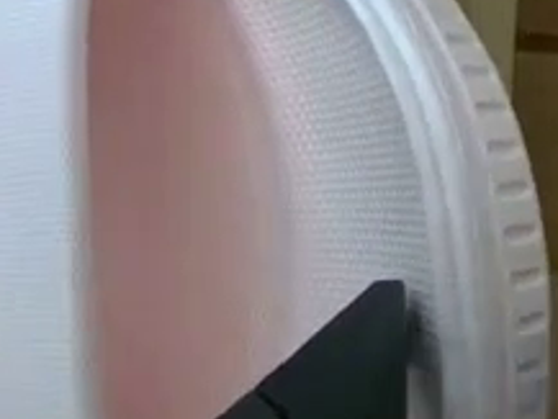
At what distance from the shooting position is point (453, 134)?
4.07 inches

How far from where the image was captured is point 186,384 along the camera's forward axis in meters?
0.125

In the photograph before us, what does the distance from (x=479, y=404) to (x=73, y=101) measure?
65 mm

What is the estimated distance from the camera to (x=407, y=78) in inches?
4.17

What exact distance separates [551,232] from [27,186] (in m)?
0.100

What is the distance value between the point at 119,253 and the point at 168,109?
21 mm

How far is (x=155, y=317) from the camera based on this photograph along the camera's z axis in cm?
12.4

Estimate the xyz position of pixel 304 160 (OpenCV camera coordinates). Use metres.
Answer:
(0.004, -0.007, 0.121)

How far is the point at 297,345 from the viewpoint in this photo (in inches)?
4.87

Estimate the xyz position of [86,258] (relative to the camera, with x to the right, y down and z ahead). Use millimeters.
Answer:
(-24, 6, 115)

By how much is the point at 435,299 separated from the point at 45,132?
5.5 cm

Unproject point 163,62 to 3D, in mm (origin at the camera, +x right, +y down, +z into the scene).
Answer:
(-16, -21, 124)

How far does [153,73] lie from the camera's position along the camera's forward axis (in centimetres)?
12.4

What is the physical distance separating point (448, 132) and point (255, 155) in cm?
3.3

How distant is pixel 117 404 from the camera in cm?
11.8

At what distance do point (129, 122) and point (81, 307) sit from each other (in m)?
0.026

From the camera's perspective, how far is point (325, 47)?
0.382ft

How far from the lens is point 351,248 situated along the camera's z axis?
0.116 metres
